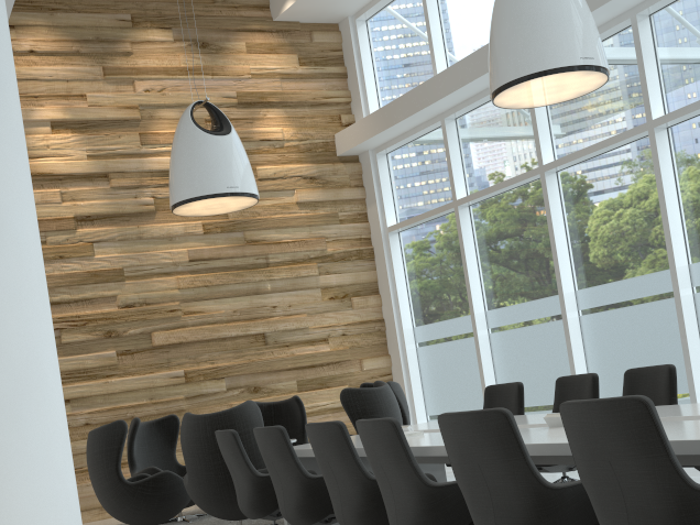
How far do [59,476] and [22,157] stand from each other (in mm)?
1013

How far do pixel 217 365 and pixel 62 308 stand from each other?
2.02 meters

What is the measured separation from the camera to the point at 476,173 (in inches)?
474

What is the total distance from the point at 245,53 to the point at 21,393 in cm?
1094

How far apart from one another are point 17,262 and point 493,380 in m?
9.46

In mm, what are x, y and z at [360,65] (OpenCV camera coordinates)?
(143, -2673, 13742)

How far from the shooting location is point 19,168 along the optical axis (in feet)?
10.2

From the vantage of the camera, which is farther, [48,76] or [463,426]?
[48,76]

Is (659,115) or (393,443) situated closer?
(393,443)

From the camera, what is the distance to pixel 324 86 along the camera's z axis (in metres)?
13.8

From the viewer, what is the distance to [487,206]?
1190cm

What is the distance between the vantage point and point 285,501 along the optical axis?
6101mm

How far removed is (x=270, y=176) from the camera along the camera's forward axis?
13144mm

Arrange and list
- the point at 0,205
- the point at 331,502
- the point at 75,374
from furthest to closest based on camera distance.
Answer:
the point at 75,374 → the point at 331,502 → the point at 0,205

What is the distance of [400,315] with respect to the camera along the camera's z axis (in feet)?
43.6

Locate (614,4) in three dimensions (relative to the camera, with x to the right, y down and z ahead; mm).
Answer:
(2471, -2384, 9425)

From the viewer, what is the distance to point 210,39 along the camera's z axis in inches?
519

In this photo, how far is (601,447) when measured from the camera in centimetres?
345

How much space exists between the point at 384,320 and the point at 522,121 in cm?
356

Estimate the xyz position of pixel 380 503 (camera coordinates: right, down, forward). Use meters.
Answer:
(0.17, 1.31, 5.23)

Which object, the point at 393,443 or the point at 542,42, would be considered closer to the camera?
the point at 393,443

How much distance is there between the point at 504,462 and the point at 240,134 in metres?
9.71

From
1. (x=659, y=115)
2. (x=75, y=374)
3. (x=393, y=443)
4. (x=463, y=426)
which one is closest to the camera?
(x=463, y=426)
